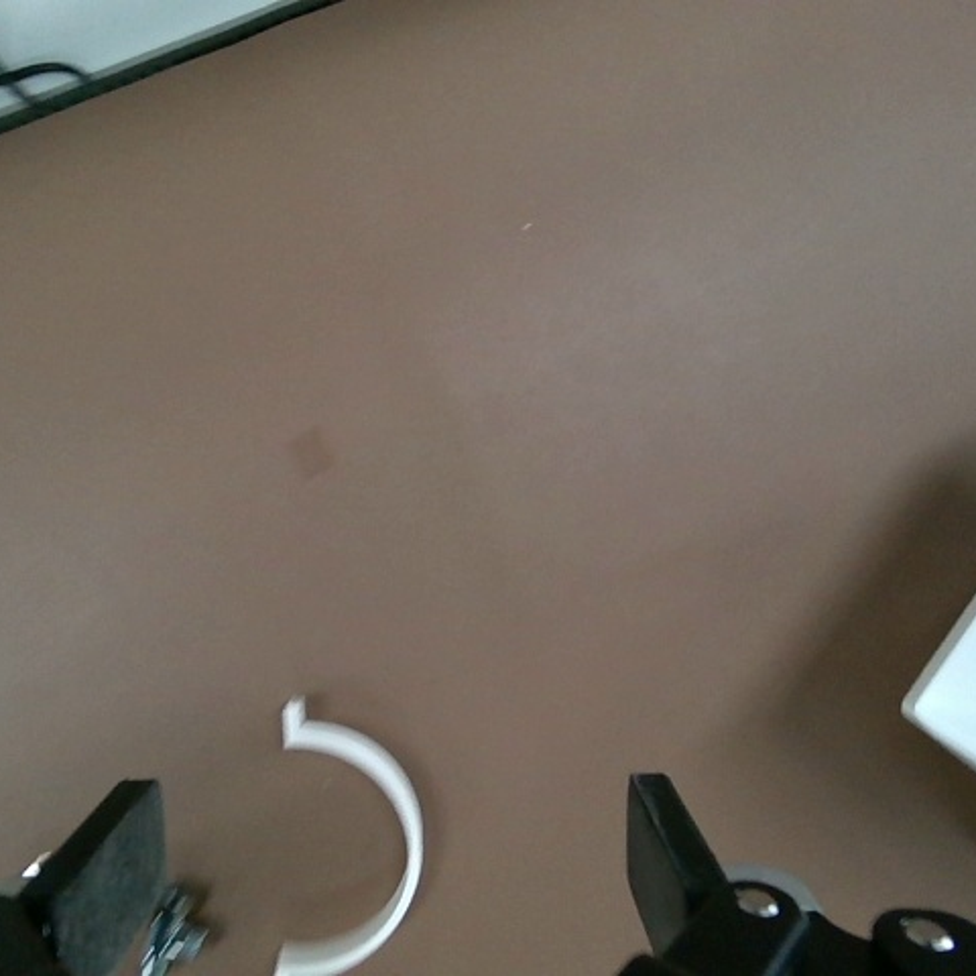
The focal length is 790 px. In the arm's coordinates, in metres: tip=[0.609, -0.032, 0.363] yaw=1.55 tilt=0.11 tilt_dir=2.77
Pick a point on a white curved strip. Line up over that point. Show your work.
White curved strip: at (310, 737)
Spot straight below the gripper: (415, 596)
Offset right in the image ~ -0.071 m
Offset up in the image ~ -0.090 m
Image right, in the arm's axes = (cos(yaw), sin(yaw)) = (cos(1.55), sin(1.55)) = (0.021, 1.000)
Image up, in the arm's axes = (-sin(yaw), cos(yaw)) = (-1.000, 0.021)
Move = offset right * image right + offset up * image up = -0.071 * (0.021, 1.000) + (-0.090) * (-1.000, 0.021) = (0.089, -0.073) m
Target = tip + move = (0.609, -0.032) + (0.089, -0.073) = (0.698, -0.105) m
Distance to move = sqrt(0.089**2 + (-0.073)**2) = 0.115 m
Already lined up (within 0.02 m)? 0.115 >= 0.02, so no
